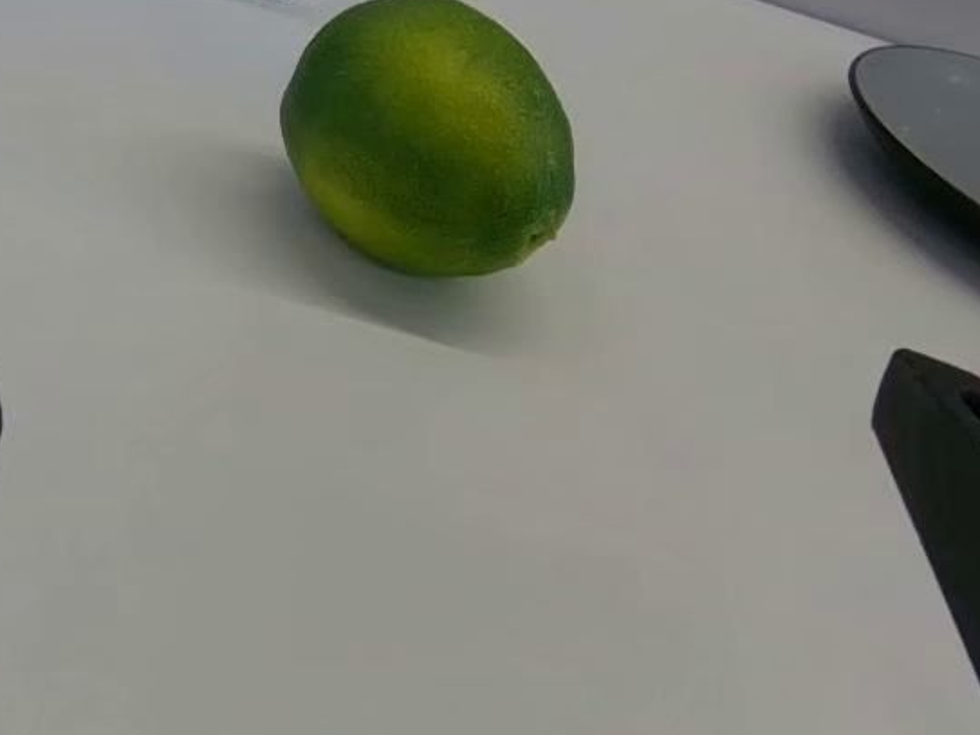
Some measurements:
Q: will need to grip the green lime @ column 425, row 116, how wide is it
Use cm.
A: About 6.6 cm.
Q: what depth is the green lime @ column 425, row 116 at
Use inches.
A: About 11.1 in.
